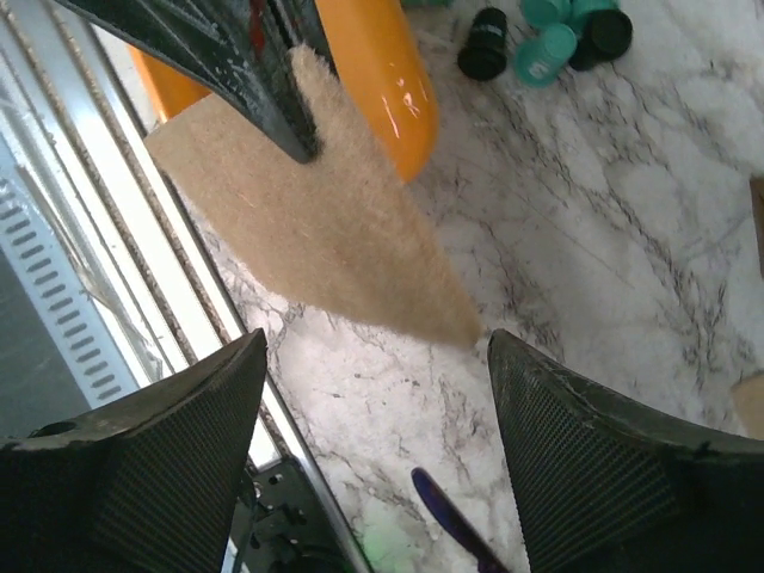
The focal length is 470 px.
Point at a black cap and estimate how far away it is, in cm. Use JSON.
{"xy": [609, 32], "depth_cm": 32.6}
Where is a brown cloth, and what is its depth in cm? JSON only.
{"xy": [330, 232], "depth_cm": 14.9}
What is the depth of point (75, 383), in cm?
35.1
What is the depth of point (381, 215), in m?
0.12
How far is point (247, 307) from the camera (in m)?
0.36
